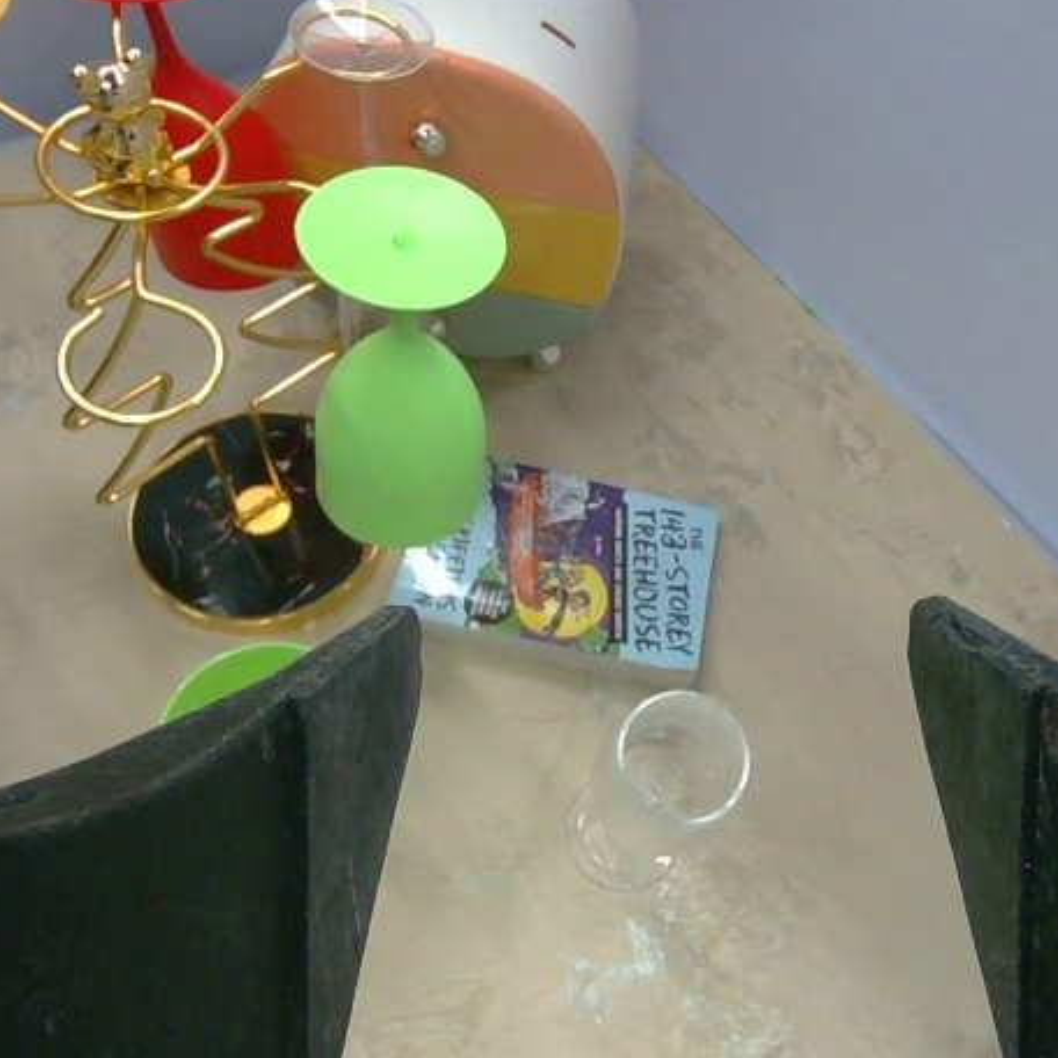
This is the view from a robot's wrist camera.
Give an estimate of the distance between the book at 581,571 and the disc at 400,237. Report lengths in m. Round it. It comes to 0.30 meters.
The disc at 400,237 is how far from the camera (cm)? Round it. It's roughly 34 centimeters from the lens.
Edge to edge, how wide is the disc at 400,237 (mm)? The disc at 400,237: about 74 millimeters.
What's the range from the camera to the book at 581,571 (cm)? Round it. Somewhere near 60 centimeters.
